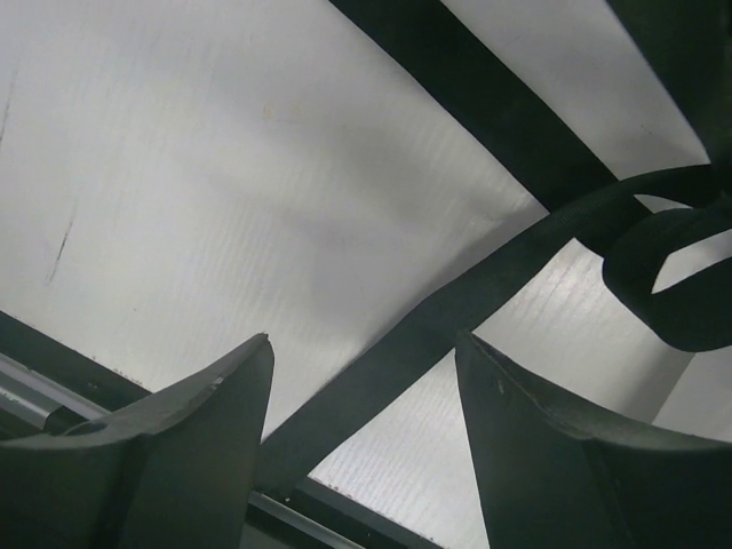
Prompt: Okay, pixel (553, 233) versus pixel (355, 412): which one's closer to the camera?
Response: Pixel (553, 233).

Prompt: Where along the depth axis is pixel (97, 174), counting from the camera? (Unit: mm) A rough figure will do.
Response: 186 mm.

Prompt: Which is nearer to us in this shot, pixel (400, 467) or pixel (652, 148)?
Response: Pixel (652, 148).

Prompt: What distance separates pixel (182, 95) from the camera? (Unit: mm) A rough figure will do.
Response: 173 mm.

